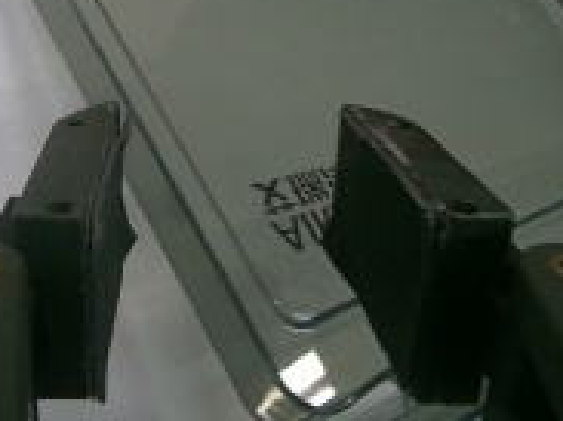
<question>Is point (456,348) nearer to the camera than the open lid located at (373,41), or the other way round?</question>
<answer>point (456,348)</answer>
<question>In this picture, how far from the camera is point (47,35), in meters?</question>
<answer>approx. 0.134 meters</answer>
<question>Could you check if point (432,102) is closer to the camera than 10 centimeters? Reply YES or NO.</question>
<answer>NO</answer>
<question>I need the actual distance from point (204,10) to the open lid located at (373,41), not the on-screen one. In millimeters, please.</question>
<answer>approx. 55 millimeters</answer>
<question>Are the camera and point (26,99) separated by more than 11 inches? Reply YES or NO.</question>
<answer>NO</answer>
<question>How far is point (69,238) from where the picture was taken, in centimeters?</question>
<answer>approx. 6.5 centimeters</answer>
